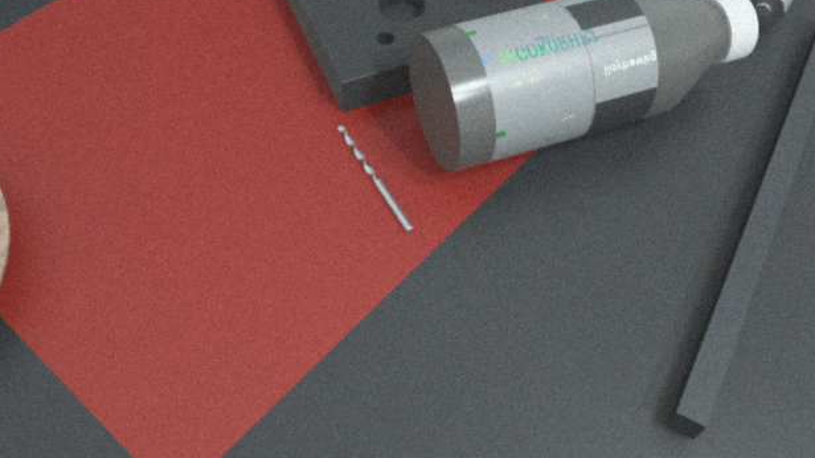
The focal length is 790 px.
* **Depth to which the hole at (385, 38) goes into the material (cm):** 0.6
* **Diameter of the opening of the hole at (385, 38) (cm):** 0.8
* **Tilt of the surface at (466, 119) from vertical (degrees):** 32
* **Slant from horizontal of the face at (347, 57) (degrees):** 0
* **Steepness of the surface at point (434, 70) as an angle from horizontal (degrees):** 90
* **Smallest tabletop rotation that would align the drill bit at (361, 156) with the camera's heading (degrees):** 31
